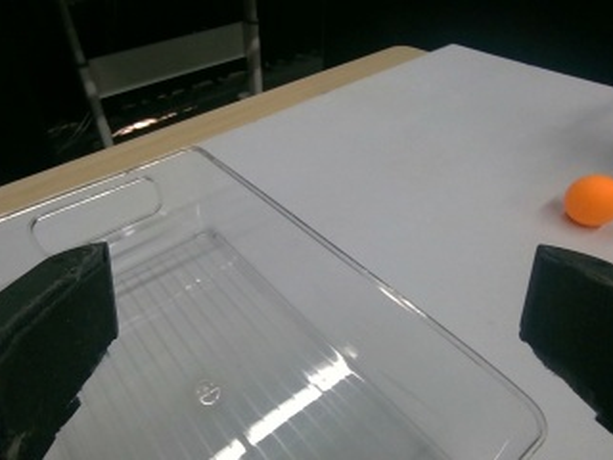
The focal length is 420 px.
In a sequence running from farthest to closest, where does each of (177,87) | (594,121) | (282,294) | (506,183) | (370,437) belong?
(177,87)
(594,121)
(506,183)
(282,294)
(370,437)

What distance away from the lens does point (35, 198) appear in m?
0.395

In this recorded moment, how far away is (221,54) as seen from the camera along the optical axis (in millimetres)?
1868

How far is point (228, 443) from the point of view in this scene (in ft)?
0.719

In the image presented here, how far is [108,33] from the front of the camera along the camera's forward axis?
1522 mm

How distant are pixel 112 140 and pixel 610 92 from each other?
1.583 metres

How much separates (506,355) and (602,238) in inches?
6.12

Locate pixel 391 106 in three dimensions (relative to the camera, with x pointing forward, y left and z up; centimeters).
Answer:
(51.9, -10.4, 15.2)

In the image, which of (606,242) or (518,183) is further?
(518,183)

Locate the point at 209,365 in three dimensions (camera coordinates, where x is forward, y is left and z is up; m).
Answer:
(0.252, 0.060, -0.083)

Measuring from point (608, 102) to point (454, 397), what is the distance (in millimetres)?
471

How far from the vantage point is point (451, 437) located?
0.226m

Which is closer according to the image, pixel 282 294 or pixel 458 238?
pixel 282 294

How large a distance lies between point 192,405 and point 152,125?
1840mm

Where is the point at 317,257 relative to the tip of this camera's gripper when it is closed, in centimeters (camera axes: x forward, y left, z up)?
(21.1, -0.5, -1.4)

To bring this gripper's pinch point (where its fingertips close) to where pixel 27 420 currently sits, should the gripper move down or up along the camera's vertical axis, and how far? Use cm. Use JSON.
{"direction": "down", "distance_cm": 2.0}

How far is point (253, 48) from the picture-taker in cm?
189.4

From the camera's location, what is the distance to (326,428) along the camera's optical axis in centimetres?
22.6

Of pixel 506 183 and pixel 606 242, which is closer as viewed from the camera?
pixel 606 242

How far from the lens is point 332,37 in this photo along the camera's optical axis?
5.137 ft

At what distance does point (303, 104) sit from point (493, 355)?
0.369 meters

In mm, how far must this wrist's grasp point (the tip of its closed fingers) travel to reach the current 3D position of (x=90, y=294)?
59

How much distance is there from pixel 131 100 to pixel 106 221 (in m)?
1.793

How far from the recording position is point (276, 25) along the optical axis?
212.0cm

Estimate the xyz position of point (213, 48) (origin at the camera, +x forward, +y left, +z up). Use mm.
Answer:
(1828, 416, 808)

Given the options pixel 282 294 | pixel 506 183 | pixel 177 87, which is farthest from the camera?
pixel 177 87

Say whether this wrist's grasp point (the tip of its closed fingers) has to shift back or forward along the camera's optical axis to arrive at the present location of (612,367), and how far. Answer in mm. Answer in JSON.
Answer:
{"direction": "back", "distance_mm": 41}
